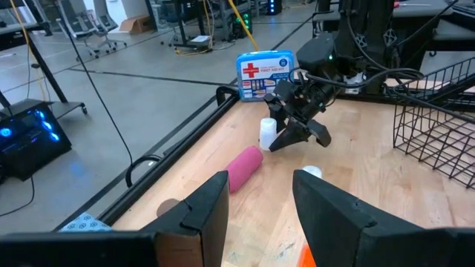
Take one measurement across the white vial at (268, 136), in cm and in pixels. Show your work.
Actual size: about 6.9 cm
Opposite edges: (268, 118), (268, 150)
Size in pixels = 150 - 118 = 32 px
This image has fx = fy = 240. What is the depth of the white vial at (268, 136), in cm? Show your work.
Distance from the camera = focal length * actual size / size in pixels = 240 * 6.9 / 32 = 51.8 cm
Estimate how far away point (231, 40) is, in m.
4.94
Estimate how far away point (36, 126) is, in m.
2.04
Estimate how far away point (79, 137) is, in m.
2.43
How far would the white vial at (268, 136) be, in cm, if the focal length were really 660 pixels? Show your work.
Distance from the camera = focal length * actual size / size in pixels = 660 * 6.9 / 32 = 142.3 cm
